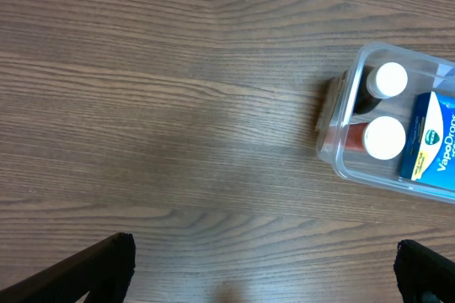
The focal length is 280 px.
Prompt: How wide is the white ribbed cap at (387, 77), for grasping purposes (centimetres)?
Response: Around 3.5 centimetres.

